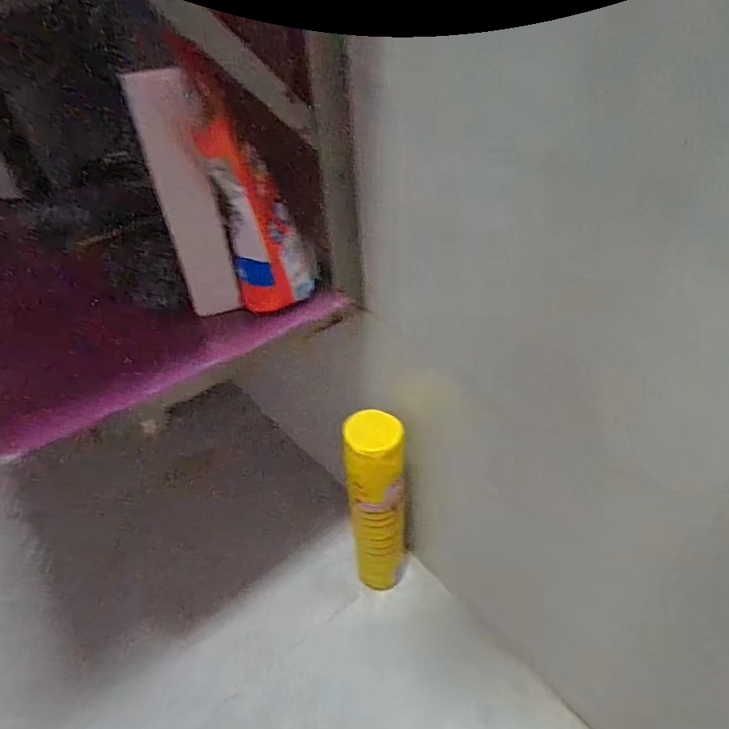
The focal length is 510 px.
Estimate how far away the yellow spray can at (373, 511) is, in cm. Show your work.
Opposite edges: (372, 408), (376, 590)
Real size ≈ 21.8 cm
Size in pixels = √((376 − 372)² + (590 − 408)²) = 182 px
Depth = focal length × real size / size in pixels = 510 × 21.8 / 182 = 61.1 cm
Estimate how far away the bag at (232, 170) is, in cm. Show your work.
Opposite edges: (190, 42), (271, 313)
Real size ≈ 22.3 cm
Size in pixels = √((271 − 190)² + (313 − 42)²) = 283 px
Depth = focal length × real size / size in pixels = 510 × 22.3 / 283 = 40.2 cm
